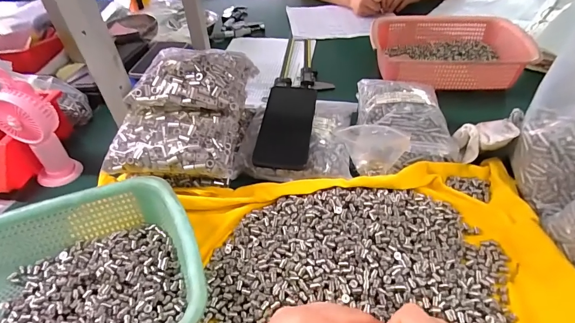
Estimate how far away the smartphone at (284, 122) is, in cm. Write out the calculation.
Edges: (290, 86), (278, 169)
Actual size across the line of sight ≈ 12.7 cm
Apparent size = √((290 − 278)² + (169 − 86)²) = 84 px
Focal length ≈ 350 px
Distance from the camera = focal length × actual size ÷ apparent size = 350 × 12.7 ÷ 84 = 52.9 cm
